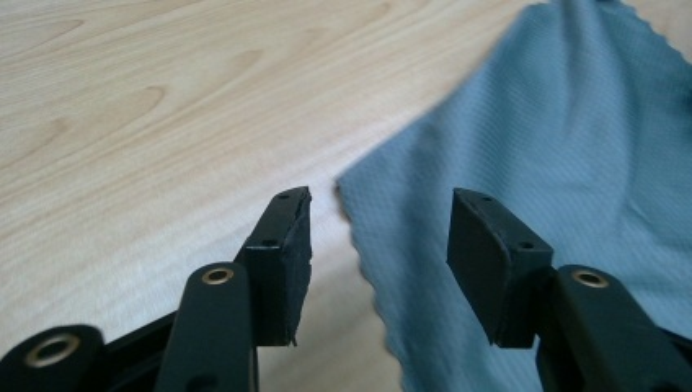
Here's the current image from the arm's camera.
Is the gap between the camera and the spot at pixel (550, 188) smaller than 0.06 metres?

no

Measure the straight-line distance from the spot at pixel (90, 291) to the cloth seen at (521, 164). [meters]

0.179

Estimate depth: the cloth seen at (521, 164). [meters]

0.161

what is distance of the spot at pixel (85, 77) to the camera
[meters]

0.163

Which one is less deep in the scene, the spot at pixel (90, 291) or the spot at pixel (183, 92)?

spot at pixel (90, 291)

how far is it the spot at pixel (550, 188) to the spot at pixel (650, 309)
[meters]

0.057

